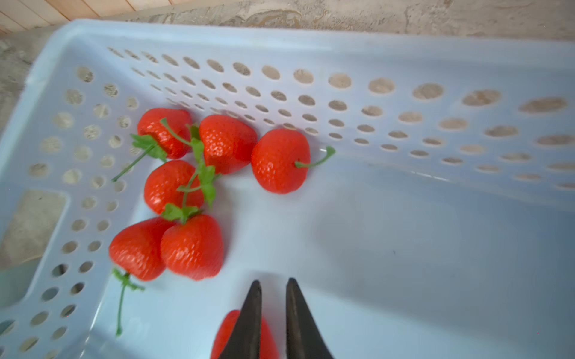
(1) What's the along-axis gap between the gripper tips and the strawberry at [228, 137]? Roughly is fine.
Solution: 0.06 meters along the approach axis.
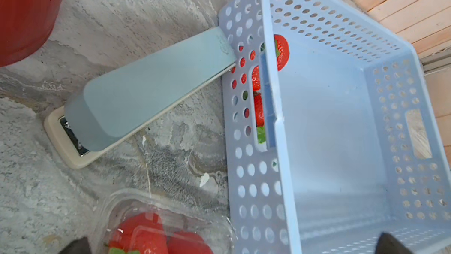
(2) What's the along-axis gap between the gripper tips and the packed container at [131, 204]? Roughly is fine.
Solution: 0.08 meters along the approach axis.
